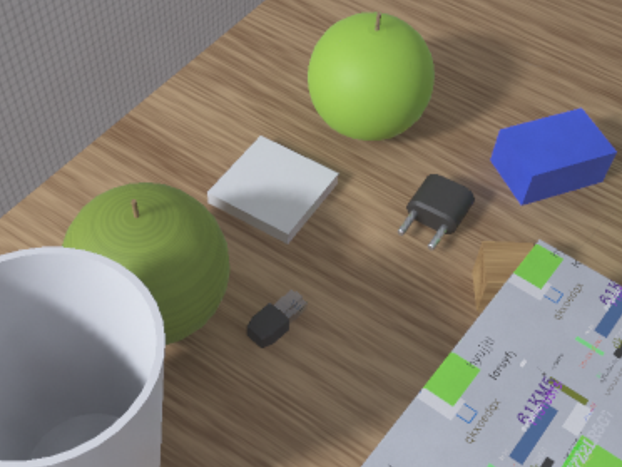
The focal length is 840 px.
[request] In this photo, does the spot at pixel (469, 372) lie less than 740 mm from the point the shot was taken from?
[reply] yes
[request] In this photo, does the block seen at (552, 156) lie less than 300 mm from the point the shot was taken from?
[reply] no
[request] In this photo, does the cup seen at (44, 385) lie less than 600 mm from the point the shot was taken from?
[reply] yes
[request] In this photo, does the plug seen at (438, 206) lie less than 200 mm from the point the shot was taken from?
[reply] no
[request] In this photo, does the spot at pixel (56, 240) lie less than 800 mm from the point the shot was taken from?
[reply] yes
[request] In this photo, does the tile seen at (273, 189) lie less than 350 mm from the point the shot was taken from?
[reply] no
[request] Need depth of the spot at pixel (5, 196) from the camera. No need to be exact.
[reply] 826 mm
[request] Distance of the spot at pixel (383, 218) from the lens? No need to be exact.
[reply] 486 mm
